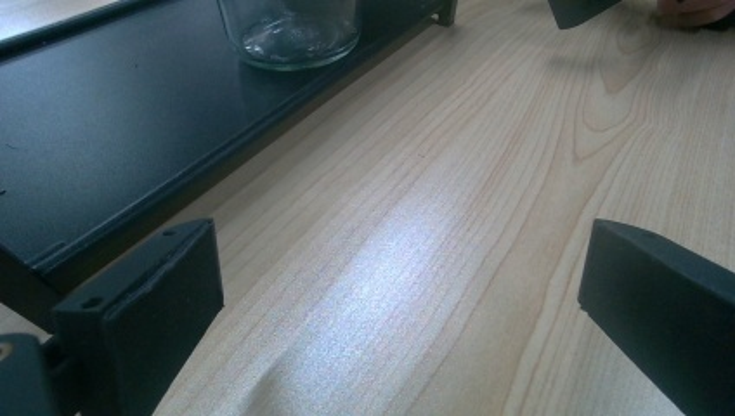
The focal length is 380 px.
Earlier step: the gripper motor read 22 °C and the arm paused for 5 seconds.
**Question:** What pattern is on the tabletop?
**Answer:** It has a light wood-grain pattern with long, flowing lines.

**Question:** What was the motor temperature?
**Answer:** 22 °C

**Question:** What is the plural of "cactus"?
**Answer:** Cacti or cactuses

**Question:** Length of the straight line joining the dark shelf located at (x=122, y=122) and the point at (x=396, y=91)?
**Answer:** 14.6 cm

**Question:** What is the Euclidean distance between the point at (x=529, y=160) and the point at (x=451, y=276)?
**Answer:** 7.9 cm

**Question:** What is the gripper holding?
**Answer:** Nothing

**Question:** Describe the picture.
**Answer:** A robot gripper's two dark jaws are open above a light wood-grain surface, beside a raised black shelf with a clear glass container on it.

